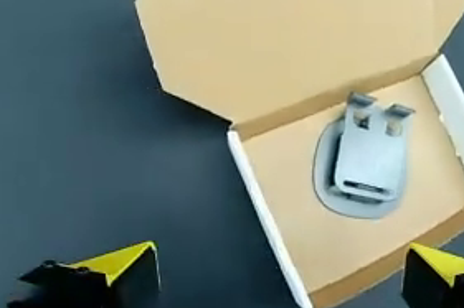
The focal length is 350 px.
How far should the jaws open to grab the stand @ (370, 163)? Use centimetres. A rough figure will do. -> 8 cm
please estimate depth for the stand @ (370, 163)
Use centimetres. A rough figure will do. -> 26 cm
